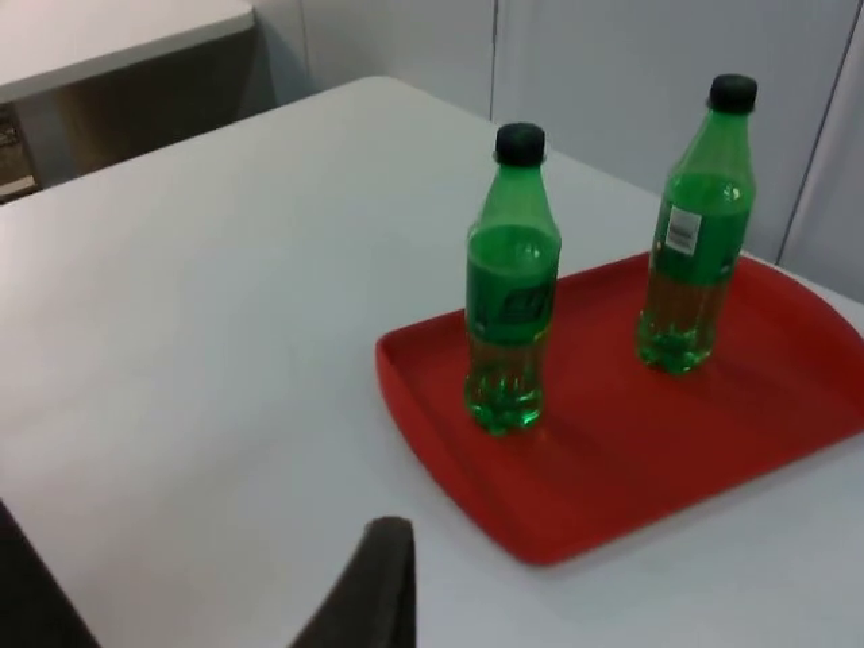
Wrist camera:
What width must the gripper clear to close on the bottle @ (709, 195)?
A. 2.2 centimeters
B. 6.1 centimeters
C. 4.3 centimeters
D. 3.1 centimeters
B
